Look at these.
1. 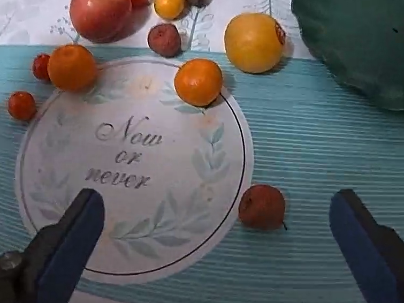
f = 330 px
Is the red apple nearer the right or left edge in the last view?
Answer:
left
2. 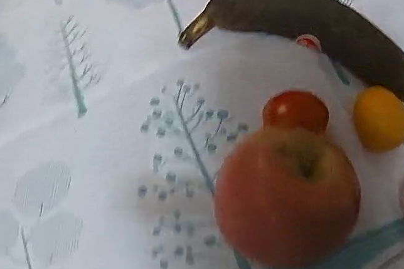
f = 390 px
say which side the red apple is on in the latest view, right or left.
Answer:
right
